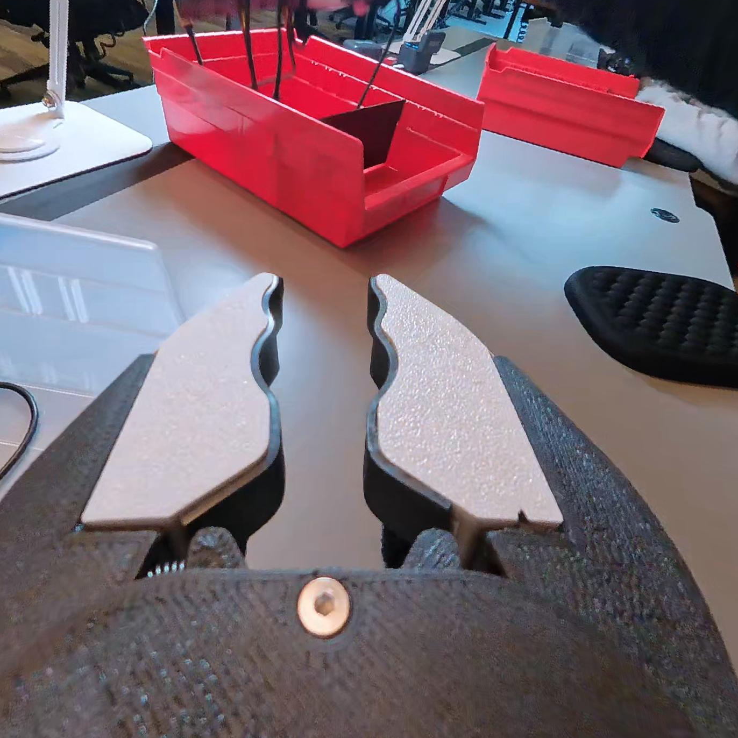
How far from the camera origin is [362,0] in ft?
1.139

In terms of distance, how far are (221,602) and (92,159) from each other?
0.479m

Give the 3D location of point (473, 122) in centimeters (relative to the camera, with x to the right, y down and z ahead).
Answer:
(10.8, -26.1, 43.7)

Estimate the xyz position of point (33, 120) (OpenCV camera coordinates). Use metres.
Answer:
(-0.363, -0.268, 0.400)

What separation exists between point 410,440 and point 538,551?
0.024 m

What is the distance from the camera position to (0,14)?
1451 mm

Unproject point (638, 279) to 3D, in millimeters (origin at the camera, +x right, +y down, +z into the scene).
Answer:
(246, -87, 421)

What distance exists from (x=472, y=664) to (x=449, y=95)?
0.506 m

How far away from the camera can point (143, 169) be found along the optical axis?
0.397 metres

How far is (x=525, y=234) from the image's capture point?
47.6cm

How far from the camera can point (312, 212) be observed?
371 millimetres

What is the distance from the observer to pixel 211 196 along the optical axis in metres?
0.392

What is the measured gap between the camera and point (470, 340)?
0.102 m

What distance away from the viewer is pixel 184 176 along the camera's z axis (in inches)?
15.95

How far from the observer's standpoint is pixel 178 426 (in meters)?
0.076
